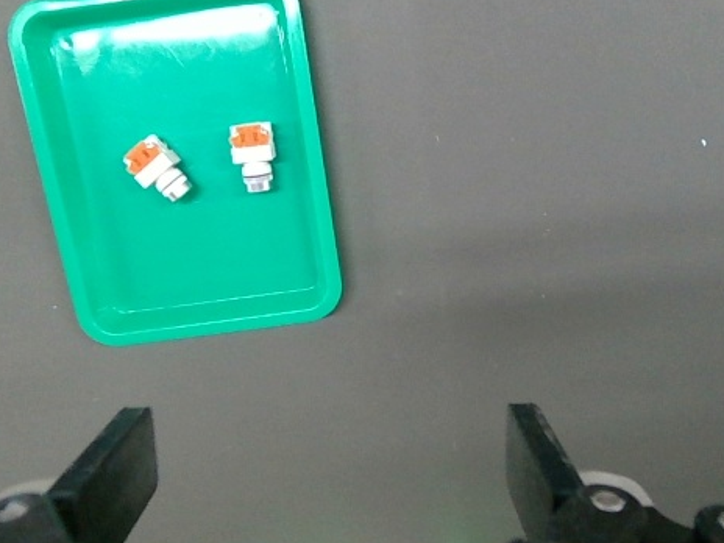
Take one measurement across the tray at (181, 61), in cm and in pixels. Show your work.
Physical span ≈ 26.2 cm
Edges: (42, 180), (318, 138)
Span in the image = sqrt((318 - 42)^2 + (180 - 138)^2) = 279 px
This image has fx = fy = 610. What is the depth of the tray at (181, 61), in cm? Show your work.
Distance = focal length * physical span / span in the image = 610 * 26.2 / 279 = 57.3 cm
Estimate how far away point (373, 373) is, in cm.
64.0
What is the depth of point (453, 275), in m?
0.617
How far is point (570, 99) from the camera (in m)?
0.581
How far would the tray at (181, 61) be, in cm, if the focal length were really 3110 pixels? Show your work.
Distance = focal length * physical span / span in the image = 3110 * 26.2 / 279 = 292.1 cm
